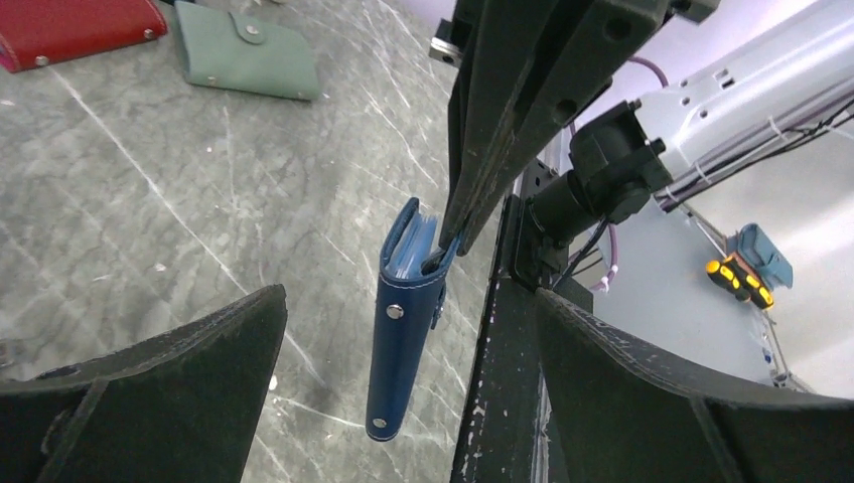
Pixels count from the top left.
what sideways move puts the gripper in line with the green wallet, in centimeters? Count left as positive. 14.3
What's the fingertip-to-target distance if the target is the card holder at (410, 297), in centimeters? 2.2
